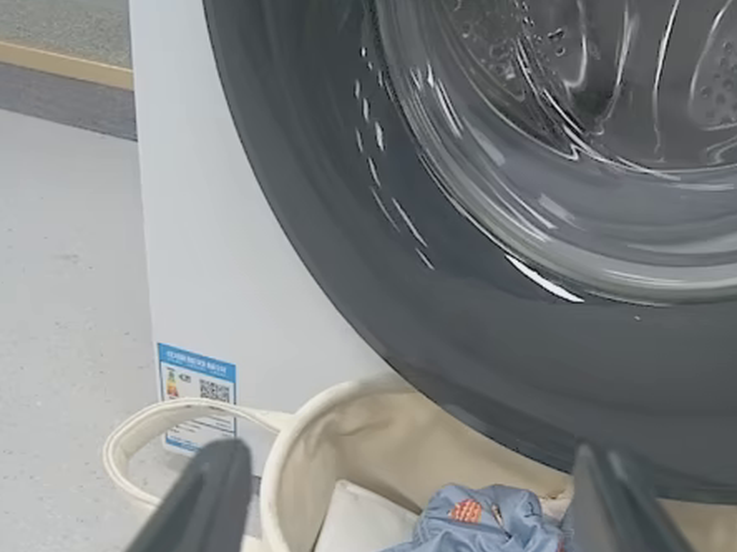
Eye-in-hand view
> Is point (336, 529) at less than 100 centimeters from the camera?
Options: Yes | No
Yes
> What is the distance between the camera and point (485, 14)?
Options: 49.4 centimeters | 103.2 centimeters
49.4 centimeters
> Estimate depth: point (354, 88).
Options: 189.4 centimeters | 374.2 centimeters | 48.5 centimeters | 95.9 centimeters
48.5 centimeters
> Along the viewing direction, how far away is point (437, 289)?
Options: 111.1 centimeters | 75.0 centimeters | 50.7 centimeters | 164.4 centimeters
50.7 centimeters
